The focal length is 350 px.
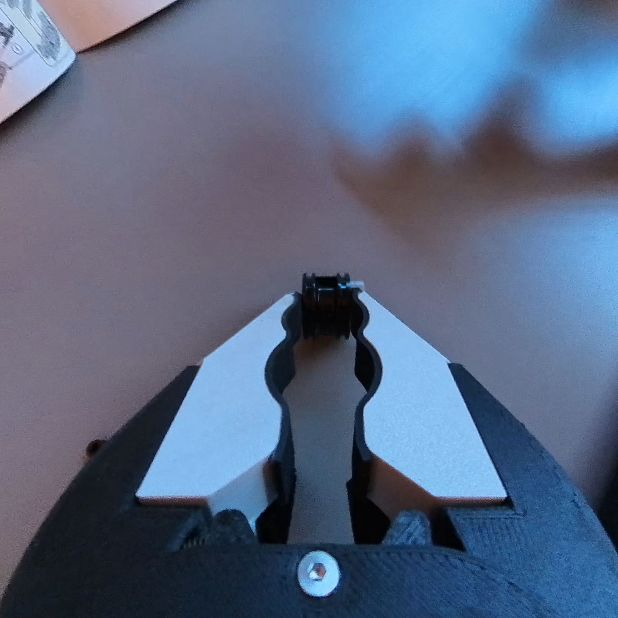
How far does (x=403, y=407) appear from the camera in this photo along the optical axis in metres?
0.08

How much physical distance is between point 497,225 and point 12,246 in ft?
0.85

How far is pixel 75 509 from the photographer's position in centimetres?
6.3

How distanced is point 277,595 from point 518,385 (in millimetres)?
151

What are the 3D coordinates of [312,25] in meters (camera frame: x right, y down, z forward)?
(0.005, -0.196, 0.257)

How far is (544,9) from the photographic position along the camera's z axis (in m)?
0.26

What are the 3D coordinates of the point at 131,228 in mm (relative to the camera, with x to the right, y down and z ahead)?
(-94, -42, 199)

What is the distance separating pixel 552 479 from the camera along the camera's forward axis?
6.2 cm

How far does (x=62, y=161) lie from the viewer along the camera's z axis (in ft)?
0.72

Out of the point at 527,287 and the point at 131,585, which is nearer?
the point at 131,585

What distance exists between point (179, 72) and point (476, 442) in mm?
276

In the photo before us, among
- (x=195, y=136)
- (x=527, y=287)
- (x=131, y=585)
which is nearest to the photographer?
(x=131, y=585)

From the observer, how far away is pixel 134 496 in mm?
64

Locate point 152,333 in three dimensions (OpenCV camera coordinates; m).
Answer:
(-0.074, 0.013, 0.176)

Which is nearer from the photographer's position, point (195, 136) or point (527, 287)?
point (527, 287)

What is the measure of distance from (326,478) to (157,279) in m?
0.13

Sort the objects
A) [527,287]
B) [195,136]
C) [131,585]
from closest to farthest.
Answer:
[131,585]
[527,287]
[195,136]

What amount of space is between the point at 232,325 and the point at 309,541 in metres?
0.10

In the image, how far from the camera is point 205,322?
177 mm

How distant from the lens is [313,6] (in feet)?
0.87

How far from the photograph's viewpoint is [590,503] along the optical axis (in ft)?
0.45

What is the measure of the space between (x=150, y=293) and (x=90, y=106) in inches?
5.47
